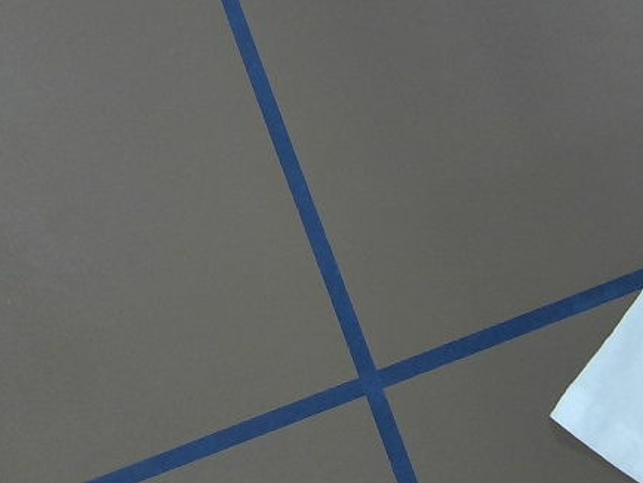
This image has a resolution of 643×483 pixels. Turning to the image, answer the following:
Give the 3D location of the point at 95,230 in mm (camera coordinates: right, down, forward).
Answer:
(-127, -6, 397)

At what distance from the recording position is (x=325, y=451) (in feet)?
1.195

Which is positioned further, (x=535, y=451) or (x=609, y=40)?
(x=609, y=40)

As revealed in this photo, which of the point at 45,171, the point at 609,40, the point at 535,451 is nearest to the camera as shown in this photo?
the point at 535,451

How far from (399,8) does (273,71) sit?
0.082 m

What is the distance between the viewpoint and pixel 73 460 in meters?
0.380

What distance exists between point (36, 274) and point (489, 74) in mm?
279

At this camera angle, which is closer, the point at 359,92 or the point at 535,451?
the point at 535,451

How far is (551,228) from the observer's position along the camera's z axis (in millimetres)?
366

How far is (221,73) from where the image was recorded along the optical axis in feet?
1.316

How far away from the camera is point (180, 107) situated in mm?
401

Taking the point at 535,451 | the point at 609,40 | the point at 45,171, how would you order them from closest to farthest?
the point at 535,451
the point at 609,40
the point at 45,171

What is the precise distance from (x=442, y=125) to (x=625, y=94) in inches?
4.05

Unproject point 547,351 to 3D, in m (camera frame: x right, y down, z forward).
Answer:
(0.118, 0.058, 0.357)

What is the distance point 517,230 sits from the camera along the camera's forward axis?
36.8 cm

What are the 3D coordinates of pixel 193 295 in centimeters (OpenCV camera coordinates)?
(-7.0, 3.0, 38.5)

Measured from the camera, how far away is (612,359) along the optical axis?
1.155 ft

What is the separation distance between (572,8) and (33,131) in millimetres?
319

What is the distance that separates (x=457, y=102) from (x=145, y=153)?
17.9 cm

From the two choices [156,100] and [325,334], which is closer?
[325,334]

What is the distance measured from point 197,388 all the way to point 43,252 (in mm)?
118

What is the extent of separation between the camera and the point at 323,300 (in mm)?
375

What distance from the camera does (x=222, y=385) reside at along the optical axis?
14.79 inches
